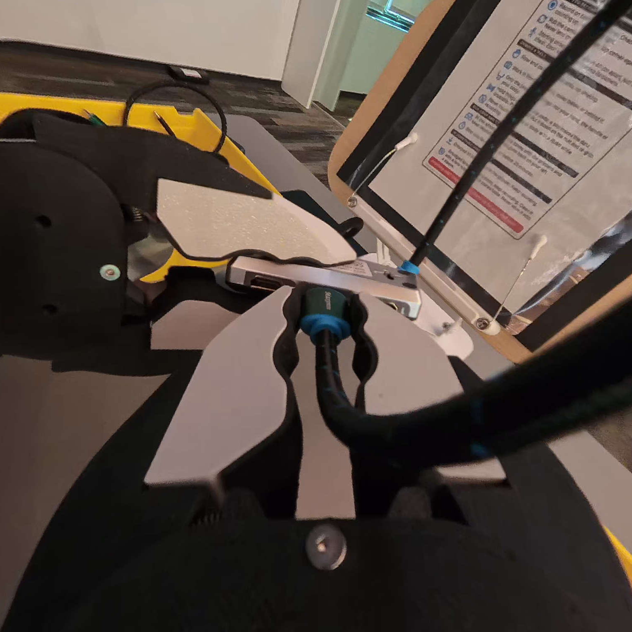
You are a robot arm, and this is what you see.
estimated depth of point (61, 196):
107 millimetres
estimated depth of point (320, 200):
638 millimetres
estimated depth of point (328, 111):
3326 millimetres
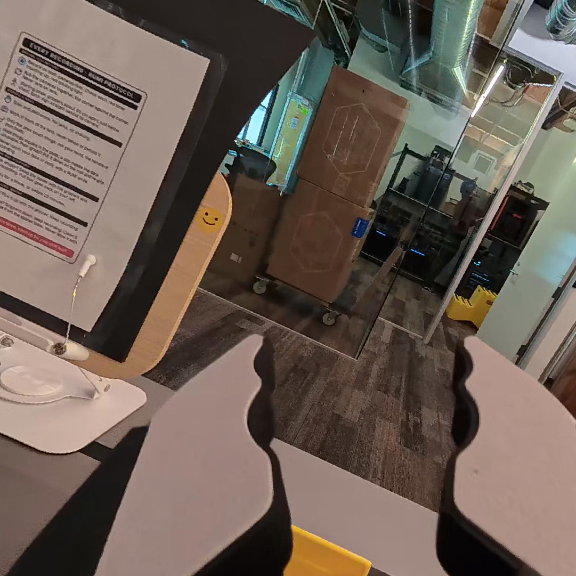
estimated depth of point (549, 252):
3982 millimetres
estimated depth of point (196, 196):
460 millimetres
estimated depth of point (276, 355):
2592 millimetres
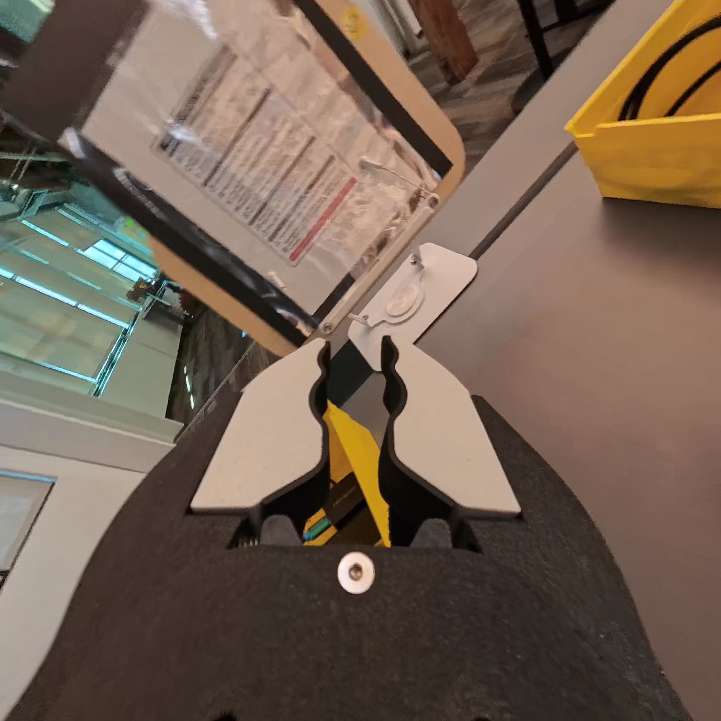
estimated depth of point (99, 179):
311 millimetres
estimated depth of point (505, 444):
78 millimetres
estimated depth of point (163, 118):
299 millimetres
